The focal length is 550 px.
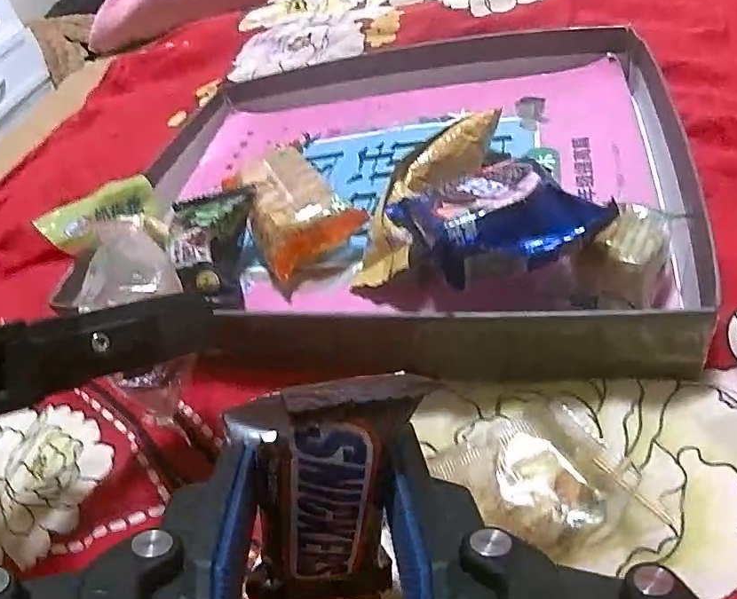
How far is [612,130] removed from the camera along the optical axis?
25.4 centimetres

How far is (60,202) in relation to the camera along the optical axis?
40.6 centimetres

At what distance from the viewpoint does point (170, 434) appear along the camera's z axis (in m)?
0.211

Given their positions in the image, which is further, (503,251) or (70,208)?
(70,208)

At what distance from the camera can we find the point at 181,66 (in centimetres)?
54.1

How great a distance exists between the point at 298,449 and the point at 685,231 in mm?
174

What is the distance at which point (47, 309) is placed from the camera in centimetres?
30.8

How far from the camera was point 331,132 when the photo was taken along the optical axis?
341 mm

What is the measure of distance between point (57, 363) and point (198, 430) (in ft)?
0.336

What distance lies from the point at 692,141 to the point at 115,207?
32.3cm

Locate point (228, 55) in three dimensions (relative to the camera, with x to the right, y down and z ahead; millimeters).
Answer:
(-139, -250, 504)

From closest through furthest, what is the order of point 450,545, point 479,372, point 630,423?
point 450,545, point 630,423, point 479,372

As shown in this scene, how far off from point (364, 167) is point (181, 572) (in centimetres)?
25.6

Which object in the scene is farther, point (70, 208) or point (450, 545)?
point (70, 208)

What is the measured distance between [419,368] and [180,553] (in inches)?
5.24

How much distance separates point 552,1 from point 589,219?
286 mm

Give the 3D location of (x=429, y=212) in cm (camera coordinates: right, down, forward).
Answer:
(2.1, -3.0, 18.6)

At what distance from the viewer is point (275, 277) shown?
0.844 feet

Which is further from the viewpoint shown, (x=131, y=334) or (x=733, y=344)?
(x=733, y=344)

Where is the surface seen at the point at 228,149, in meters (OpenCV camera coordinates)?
(-0.097, -0.106, 0.364)

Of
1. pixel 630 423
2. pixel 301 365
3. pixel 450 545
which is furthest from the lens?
pixel 301 365

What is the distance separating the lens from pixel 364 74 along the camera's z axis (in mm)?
355

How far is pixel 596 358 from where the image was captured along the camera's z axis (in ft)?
0.555
